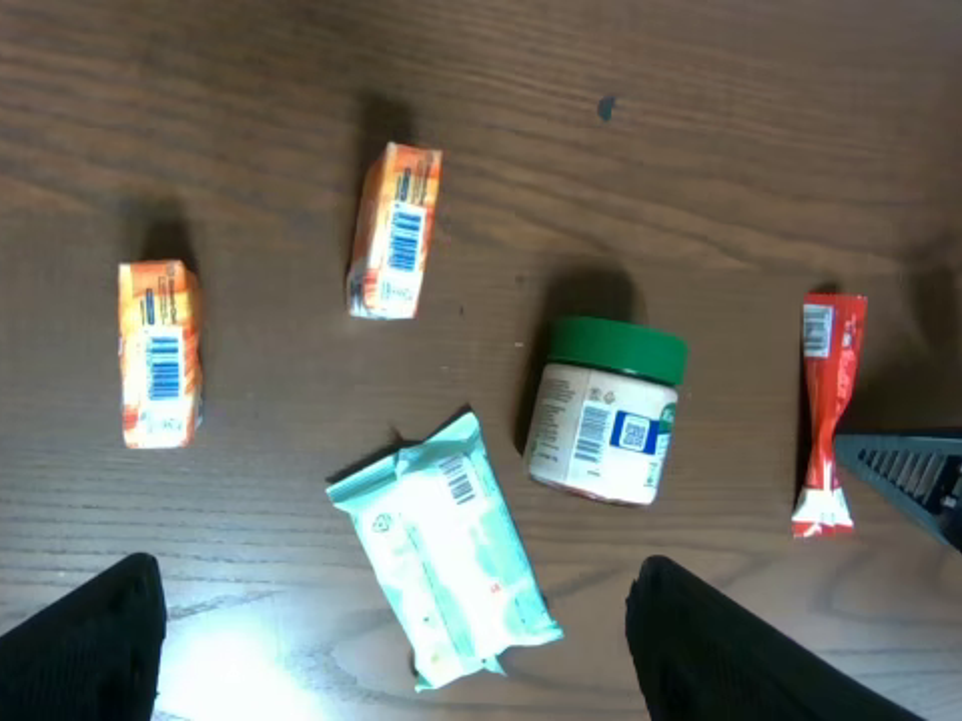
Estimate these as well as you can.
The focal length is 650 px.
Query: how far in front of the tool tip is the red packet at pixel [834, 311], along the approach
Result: 302 mm
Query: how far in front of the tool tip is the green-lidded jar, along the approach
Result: 202 mm
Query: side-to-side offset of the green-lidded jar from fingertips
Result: right by 105 mm
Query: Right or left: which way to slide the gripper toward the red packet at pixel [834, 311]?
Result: right
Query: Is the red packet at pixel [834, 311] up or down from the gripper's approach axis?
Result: down
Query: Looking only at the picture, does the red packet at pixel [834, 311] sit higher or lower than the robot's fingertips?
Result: higher
